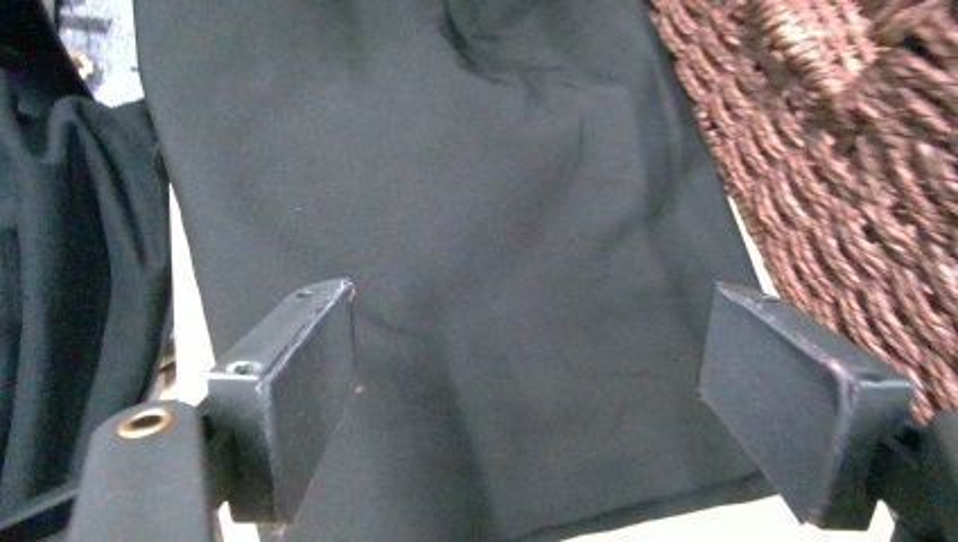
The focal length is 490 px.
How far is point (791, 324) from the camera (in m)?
0.08
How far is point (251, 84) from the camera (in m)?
0.19
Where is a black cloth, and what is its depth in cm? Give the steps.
Pixel: (437, 150)
Edges: (200, 277), (742, 248)
Apparent span = √((742 - 200)² + (277 - 248)²) = 543 px
Real span ≈ 20.2 cm
Distance from the camera = focal length × real span / apparent span = 490 × 20.2 / 543 = 18.2 cm
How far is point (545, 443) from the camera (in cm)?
15.9
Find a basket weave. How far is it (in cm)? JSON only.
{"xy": [819, 77], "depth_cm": 16.0}
